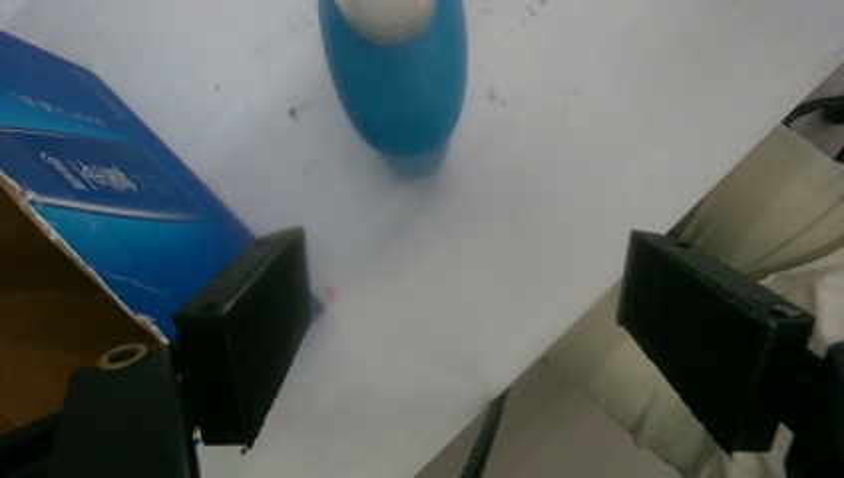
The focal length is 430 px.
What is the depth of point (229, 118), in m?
0.314
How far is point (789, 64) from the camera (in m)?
0.304
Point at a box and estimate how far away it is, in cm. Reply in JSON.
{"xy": [110, 210], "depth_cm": 19.6}
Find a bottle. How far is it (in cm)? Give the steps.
Location: (399, 76)
Opposite edges: (333, 80), (464, 80)
Span in pixels = 464 - 333 = 131 px
Actual span ≈ 4.8 cm
Depth = focal length × actual span / span in pixels = 430 × 4.8 / 131 = 15.8 cm
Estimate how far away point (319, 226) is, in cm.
31.9
